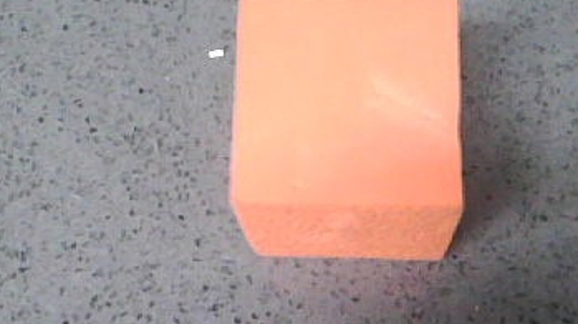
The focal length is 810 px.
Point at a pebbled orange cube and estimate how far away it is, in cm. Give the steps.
Location: (348, 71)
Edge pixels: (234, 123), (459, 123)
Size in the image = 459 - 234 = 225 px
Real size ≈ 5.8 cm
Distance from the camera = focal length · real size / size in the image = 810 · 5.8 / 225 = 20.9 cm
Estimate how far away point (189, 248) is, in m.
0.265
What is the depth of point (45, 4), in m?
0.299
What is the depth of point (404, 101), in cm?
21.2
